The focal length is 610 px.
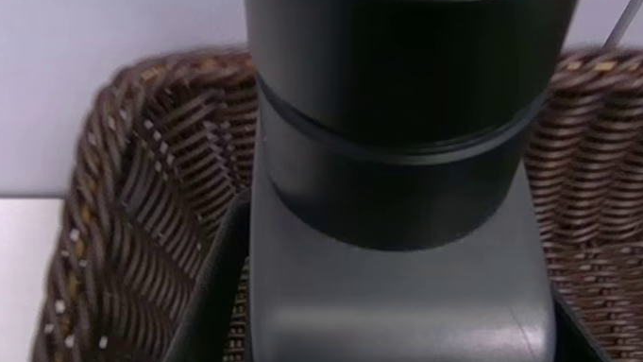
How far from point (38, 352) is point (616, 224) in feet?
0.826

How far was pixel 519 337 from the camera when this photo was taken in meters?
0.074

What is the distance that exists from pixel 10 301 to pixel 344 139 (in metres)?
0.276

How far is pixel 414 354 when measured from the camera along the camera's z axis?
0.072 metres

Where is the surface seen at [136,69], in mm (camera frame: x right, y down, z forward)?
(-65, -39, 216)

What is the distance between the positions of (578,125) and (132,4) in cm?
17.2

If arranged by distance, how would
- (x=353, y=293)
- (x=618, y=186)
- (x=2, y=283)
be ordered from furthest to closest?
(x=2, y=283) > (x=618, y=186) > (x=353, y=293)

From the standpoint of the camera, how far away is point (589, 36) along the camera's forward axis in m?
0.232

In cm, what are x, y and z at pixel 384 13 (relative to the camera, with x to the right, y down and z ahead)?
(0.5, -1.3, 4.9)

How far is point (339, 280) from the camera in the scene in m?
0.074

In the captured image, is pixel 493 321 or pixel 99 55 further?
pixel 99 55

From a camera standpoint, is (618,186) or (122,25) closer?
(122,25)

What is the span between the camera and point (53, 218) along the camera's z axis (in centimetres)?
30.9

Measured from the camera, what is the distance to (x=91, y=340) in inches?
6.74

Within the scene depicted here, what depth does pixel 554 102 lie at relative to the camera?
0.748 ft

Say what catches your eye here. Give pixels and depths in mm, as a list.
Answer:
- dark pump bottle [412,72]: 53 mm

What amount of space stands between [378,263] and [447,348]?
13 mm

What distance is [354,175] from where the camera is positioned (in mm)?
65
